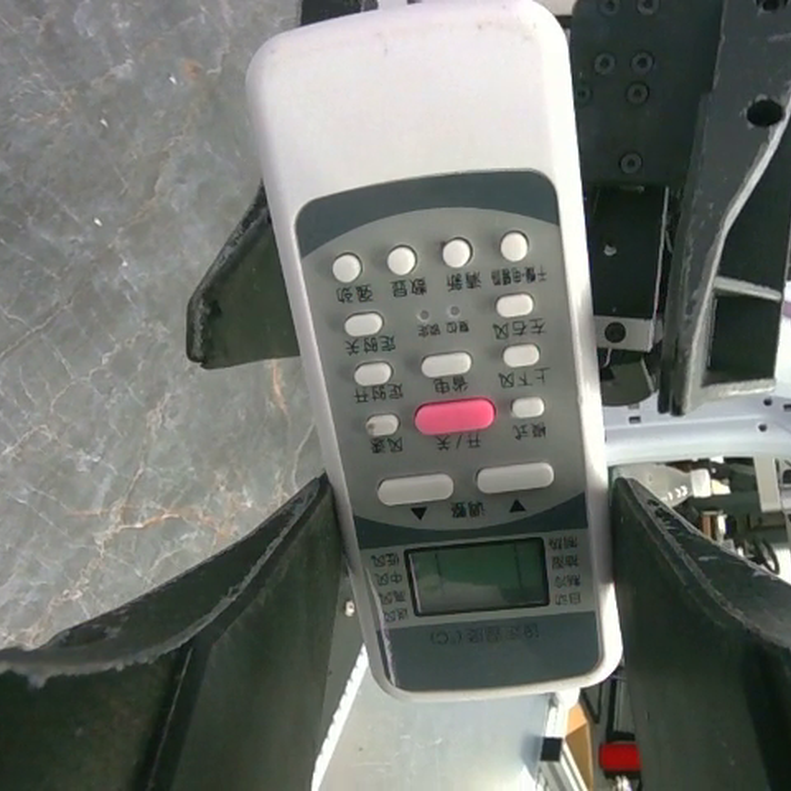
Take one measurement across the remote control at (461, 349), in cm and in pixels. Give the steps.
Physical size ≈ 5.0 cm
Edge pixels: (306, 364), (594, 337)
Size in the image = √((594 - 306)² + (364 - 337)²) = 289 px
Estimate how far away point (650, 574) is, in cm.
10.1
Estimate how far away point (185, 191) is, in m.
0.424
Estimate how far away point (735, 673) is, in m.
0.066
